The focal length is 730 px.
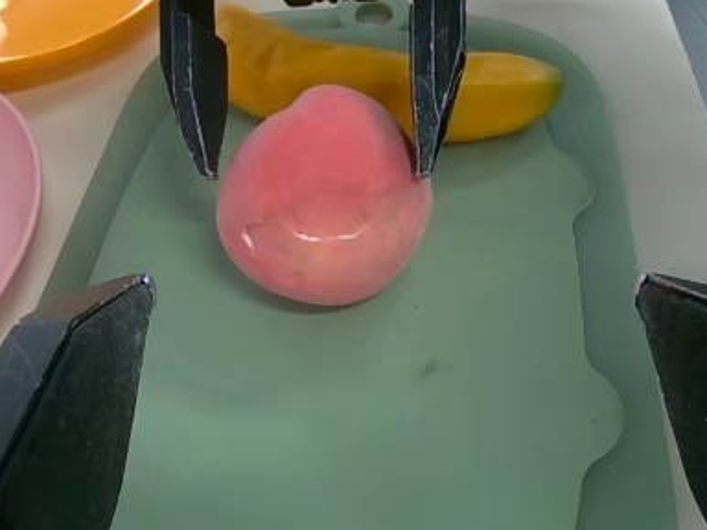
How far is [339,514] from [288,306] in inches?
2.93

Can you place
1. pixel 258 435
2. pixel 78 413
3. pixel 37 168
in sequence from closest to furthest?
pixel 78 413 < pixel 258 435 < pixel 37 168

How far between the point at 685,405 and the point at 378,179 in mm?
145

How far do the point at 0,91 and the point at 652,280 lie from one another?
1.045 ft

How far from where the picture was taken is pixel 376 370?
0.23 m

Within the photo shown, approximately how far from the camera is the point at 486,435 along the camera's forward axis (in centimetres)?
22.0

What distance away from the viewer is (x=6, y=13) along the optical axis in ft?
1.21

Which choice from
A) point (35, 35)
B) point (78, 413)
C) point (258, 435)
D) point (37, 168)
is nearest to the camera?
point (78, 413)

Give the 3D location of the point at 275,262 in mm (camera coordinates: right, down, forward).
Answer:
(-25, -1, 229)

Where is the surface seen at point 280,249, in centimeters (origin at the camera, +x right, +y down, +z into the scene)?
(-2.3, -0.5, 22.6)

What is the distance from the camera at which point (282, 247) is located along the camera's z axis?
0.23m

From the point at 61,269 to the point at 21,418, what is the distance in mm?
214

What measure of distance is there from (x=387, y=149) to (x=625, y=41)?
6.99 inches

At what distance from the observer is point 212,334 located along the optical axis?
245 mm

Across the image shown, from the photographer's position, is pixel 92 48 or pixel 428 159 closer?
pixel 428 159

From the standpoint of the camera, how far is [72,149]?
0.30 m

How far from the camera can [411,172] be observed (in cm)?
23.1

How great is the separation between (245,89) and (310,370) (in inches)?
4.85

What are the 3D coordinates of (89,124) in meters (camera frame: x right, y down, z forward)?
(-0.115, -0.062, 0.314)

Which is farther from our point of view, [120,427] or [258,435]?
[258,435]

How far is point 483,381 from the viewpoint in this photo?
0.23m

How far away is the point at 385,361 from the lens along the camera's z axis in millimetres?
237
